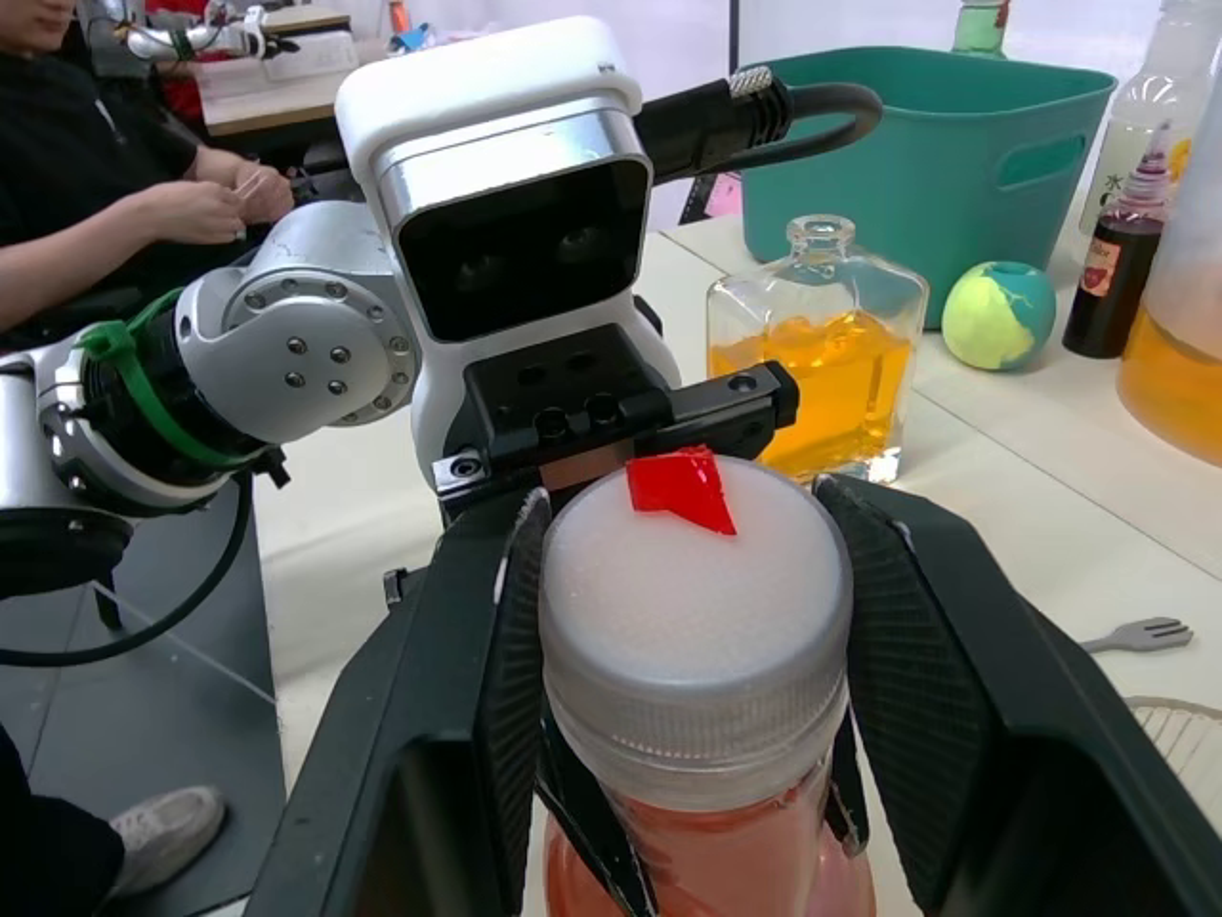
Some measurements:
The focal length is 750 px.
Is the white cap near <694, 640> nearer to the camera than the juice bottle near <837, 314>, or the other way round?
the white cap

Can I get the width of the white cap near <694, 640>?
about 3.4 centimetres

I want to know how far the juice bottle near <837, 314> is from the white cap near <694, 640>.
about 29.1 centimetres

